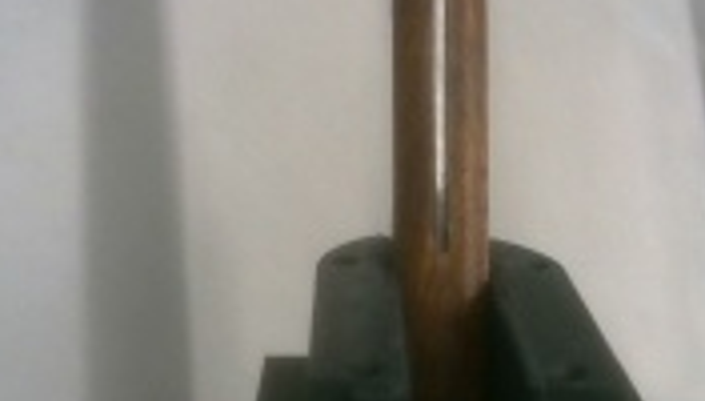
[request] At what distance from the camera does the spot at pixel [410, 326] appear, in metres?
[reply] 0.085 m
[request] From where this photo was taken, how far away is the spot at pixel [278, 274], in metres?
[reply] 0.145 m
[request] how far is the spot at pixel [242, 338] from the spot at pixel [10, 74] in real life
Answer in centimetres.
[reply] 5.3 cm
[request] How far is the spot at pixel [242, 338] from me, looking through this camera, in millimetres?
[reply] 139 mm
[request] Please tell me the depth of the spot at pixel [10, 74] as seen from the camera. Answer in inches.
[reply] 5.1 in
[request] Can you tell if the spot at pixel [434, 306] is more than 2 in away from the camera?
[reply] yep
